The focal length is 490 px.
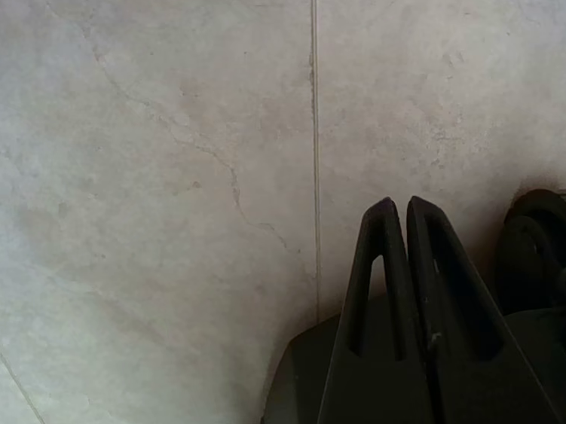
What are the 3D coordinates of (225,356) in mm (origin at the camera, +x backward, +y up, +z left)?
(-506, -148, 57)

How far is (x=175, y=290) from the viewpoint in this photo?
1.506 ft

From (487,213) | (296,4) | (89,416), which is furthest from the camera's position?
(89,416)

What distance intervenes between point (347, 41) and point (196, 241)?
0.205 metres

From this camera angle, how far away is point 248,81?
1.164 feet

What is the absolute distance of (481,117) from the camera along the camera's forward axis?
36.7cm

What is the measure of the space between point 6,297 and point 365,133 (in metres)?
0.343

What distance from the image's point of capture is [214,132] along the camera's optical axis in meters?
0.376

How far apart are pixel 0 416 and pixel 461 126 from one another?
0.545 meters

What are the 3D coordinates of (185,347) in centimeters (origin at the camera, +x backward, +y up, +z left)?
(-49.9, -13.5, 9.5)

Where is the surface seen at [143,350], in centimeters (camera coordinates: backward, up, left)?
(-50.1, -13.7, 13.5)

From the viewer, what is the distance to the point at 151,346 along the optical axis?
49.7 centimetres

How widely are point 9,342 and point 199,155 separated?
10.80 inches

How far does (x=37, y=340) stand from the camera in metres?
0.491

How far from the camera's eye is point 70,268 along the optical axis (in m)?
0.446

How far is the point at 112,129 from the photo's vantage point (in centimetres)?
37.7

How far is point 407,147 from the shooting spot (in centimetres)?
38.1

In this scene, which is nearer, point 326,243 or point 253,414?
point 326,243

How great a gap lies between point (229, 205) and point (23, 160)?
15.0 cm

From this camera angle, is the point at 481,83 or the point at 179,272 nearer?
the point at 481,83

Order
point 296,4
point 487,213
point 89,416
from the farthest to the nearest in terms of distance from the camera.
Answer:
point 89,416 → point 487,213 → point 296,4

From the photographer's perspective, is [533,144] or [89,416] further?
[89,416]

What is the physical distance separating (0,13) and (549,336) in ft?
1.268
